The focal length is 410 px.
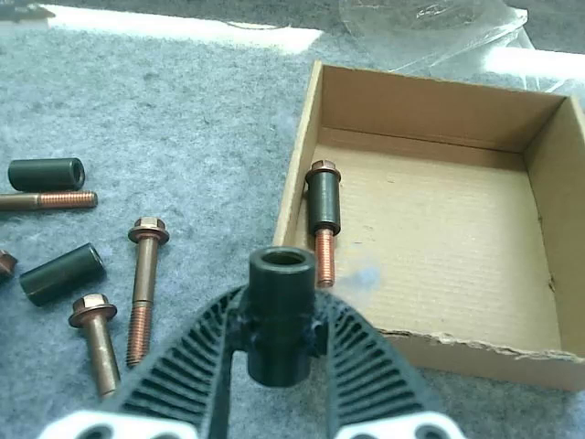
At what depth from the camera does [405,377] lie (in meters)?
0.088

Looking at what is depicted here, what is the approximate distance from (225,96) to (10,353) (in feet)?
0.654

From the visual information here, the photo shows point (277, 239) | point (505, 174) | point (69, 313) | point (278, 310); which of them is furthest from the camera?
point (505, 174)

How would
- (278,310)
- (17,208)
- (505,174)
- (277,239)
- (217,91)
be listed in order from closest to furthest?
(278,310)
(277,239)
(17,208)
(505,174)
(217,91)

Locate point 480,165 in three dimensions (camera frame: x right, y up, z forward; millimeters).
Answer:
(115, 35, 268)

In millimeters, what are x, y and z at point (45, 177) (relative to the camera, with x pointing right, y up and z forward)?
(-144, 24, 231)

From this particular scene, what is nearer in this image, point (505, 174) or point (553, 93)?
point (553, 93)

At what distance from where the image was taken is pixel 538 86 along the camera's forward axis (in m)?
0.319

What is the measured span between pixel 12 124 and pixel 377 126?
23.8 centimetres

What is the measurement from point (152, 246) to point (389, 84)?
16.3cm

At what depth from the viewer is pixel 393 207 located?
247 millimetres

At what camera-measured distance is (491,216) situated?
9.69 inches

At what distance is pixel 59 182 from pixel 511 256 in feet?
0.843

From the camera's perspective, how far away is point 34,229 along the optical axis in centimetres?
22.6

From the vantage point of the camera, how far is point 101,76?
29.9cm

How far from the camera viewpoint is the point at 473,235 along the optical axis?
23.8cm

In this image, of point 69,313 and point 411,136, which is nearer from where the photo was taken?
point 69,313

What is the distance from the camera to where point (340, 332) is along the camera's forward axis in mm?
103

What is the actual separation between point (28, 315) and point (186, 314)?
76mm

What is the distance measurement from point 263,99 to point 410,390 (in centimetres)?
24.8

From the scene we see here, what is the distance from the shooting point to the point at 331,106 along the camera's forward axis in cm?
26.4

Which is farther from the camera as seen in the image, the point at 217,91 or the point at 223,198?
the point at 217,91

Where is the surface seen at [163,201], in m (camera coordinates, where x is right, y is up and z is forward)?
(-0.082, 0.011, 0.241)
